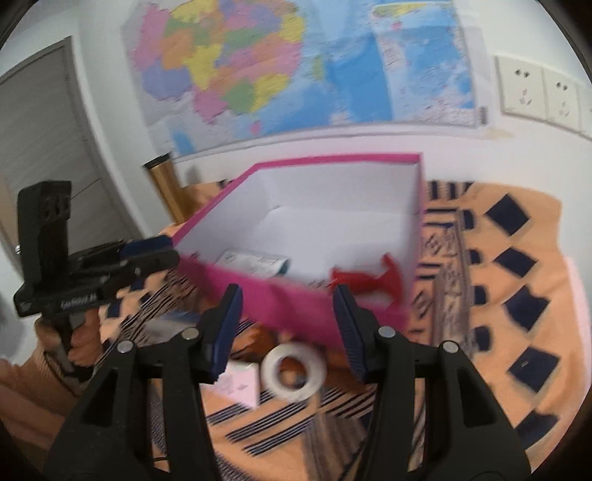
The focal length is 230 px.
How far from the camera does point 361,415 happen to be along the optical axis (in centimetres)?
14.2

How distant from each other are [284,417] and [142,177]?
1145mm

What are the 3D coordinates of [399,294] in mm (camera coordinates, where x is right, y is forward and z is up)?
(124, 223, -69)

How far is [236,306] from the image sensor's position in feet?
0.330

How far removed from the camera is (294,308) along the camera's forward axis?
0.578ft

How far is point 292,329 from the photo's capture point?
0.218 metres

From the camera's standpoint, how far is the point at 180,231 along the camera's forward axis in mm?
295

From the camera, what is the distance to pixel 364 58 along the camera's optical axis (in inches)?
9.62

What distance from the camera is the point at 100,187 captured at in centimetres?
105.9

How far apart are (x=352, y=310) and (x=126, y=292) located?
48.5cm

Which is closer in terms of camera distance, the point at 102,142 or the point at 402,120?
the point at 402,120

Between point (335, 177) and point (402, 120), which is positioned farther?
point (335, 177)

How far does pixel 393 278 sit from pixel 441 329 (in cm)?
8.5

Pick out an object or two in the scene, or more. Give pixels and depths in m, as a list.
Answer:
- pale pink packet (240, 380): 0.180 m
- white tape roll (294, 372): 0.197 m

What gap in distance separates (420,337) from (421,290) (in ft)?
0.204

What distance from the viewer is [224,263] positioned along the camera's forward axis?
1.140 feet

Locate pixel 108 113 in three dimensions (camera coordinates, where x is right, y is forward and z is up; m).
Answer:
(-0.936, 0.796, 0.625)

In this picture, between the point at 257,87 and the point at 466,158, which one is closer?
the point at 466,158
